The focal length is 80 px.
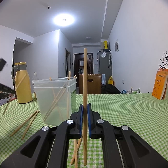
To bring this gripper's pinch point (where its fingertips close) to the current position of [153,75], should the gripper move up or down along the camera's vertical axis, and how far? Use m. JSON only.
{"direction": "up", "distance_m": 0.145}

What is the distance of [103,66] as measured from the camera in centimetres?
298.5

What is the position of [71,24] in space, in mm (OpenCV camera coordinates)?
(-469, -2150, 2246)

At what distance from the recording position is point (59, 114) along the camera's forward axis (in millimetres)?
254

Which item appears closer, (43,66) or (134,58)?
(134,58)

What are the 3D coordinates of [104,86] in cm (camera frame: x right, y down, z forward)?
(51.5, 7.3, 198.9)

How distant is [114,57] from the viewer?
2.526 meters

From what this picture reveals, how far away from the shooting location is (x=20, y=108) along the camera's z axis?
1.250ft

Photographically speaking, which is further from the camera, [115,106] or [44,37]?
[44,37]

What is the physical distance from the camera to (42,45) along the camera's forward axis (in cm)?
265.4

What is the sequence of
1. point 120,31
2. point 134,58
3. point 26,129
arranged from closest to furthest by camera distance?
point 26,129
point 134,58
point 120,31

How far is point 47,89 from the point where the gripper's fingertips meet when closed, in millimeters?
164

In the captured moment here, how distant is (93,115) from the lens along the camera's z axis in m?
0.092

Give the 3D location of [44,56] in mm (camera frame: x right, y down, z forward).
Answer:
(-1553, -1095, 2694)

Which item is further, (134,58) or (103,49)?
(103,49)

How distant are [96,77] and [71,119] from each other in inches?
49.73

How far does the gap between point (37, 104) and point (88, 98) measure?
380mm

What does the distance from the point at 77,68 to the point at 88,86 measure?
145.81 inches

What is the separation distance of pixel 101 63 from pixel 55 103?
116.59 inches

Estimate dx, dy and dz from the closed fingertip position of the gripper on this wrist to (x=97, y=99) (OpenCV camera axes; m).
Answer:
(0.092, 0.075, 0.430)

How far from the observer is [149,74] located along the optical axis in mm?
754

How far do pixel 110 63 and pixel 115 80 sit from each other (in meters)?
0.764

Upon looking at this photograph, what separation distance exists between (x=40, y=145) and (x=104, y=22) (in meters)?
2.830

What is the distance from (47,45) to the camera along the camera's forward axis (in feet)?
8.620

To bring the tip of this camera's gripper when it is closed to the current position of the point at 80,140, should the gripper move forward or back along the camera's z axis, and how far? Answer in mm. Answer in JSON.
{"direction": "forward", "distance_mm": 63}

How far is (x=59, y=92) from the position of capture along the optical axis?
237mm

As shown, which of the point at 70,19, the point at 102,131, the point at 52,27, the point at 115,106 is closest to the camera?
the point at 102,131
